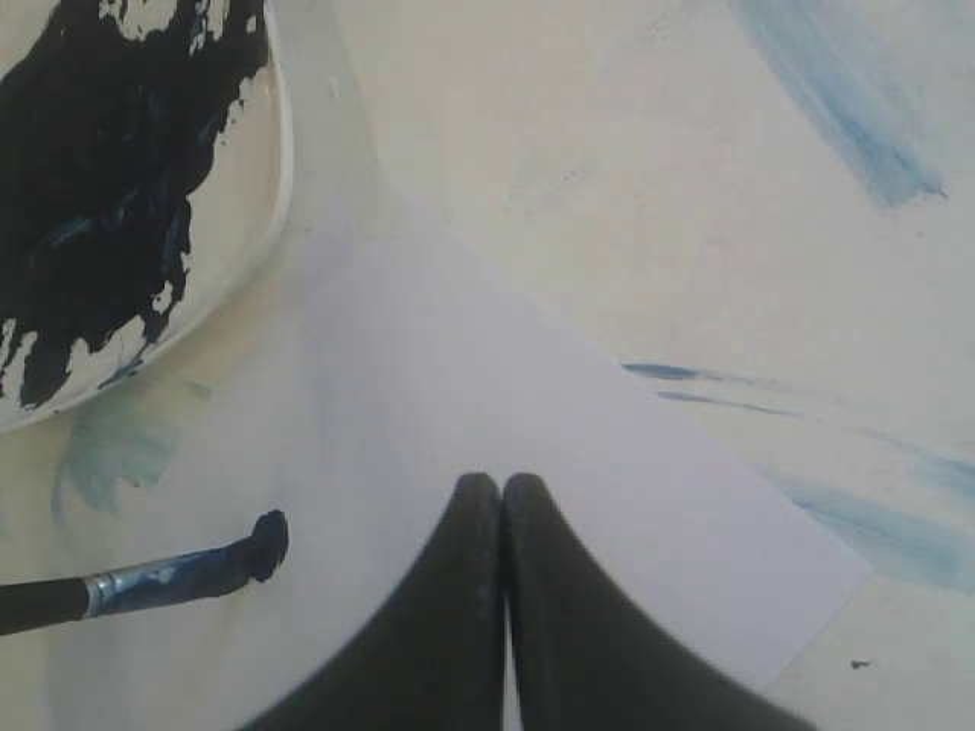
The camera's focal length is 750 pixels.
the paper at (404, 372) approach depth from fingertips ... 4.9 in
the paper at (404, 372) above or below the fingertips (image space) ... above
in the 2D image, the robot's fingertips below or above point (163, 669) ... above
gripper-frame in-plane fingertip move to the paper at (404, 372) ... left: 1.0 in, down: 0.9 in
